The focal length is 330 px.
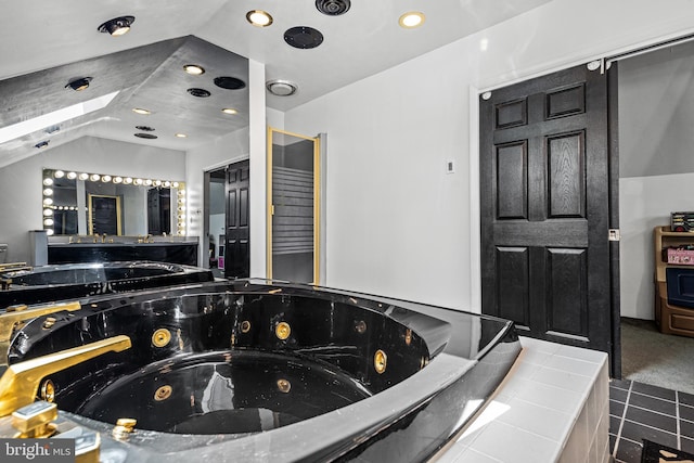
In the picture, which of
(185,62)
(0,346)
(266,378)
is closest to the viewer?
(0,346)

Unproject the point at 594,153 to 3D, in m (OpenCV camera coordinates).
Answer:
(1.41, -0.44, 1.88)

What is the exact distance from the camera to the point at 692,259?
9.14ft

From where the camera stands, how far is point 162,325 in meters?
1.43

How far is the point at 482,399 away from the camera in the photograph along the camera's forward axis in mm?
694

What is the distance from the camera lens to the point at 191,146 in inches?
74.5

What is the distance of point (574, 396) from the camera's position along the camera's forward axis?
0.72 meters

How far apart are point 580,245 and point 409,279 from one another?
1.17 m

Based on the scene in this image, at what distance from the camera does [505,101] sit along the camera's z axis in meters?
2.21

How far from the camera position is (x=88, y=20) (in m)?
1.34

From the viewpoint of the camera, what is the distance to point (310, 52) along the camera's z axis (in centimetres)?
257

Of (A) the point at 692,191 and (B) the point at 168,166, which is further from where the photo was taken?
(A) the point at 692,191

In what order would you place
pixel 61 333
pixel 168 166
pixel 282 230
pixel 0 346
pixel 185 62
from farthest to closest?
1. pixel 282 230
2. pixel 185 62
3. pixel 168 166
4. pixel 61 333
5. pixel 0 346

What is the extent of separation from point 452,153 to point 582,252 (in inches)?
41.0

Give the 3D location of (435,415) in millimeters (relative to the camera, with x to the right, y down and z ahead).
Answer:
(155, 323, 580)

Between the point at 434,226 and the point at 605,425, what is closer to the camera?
the point at 605,425

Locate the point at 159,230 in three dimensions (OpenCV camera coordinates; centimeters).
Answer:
(-98, -1, 174)

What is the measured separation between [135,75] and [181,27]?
1.83 feet

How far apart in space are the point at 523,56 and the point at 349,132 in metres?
1.49

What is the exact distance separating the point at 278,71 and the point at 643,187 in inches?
143

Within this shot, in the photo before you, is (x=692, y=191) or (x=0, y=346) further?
(x=692, y=191)

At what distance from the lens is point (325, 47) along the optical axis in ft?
8.18

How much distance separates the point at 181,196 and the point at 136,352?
83 centimetres
